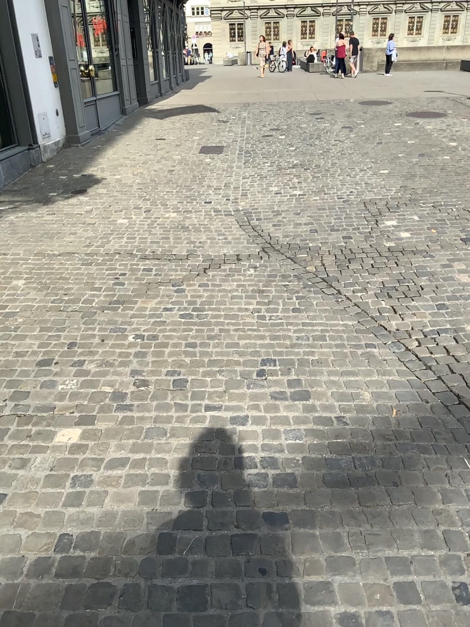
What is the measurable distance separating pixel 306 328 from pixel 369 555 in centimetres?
162

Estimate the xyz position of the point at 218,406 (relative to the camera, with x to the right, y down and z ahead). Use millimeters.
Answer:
(-78, 482, 2516)

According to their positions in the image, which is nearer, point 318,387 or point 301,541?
point 301,541

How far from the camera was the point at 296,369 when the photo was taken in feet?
9.22

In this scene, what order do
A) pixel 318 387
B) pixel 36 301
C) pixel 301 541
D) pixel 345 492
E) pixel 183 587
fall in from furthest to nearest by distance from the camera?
1. pixel 36 301
2. pixel 318 387
3. pixel 345 492
4. pixel 301 541
5. pixel 183 587

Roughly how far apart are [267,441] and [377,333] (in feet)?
3.93

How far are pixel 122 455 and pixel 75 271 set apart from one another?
84.1 inches

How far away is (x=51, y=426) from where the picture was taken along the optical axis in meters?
2.36

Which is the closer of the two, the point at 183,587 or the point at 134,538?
the point at 183,587

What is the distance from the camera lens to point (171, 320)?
3.30m

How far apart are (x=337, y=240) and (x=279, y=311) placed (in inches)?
54.7

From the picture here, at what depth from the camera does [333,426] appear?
2381mm

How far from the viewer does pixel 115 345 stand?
119 inches

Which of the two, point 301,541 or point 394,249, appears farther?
point 394,249

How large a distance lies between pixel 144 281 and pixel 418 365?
6.60ft

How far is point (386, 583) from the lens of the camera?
5.50ft

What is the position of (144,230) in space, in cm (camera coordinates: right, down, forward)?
(-83, -71, 483)

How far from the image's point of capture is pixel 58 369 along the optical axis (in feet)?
9.14

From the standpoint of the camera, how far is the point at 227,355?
2.94 m

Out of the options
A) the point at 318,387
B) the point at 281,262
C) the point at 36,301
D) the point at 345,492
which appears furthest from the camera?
the point at 281,262

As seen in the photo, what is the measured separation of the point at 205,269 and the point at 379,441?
2154mm

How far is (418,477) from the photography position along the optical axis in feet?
6.84

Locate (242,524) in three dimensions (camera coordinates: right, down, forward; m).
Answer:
(0.03, 0.78, 1.88)
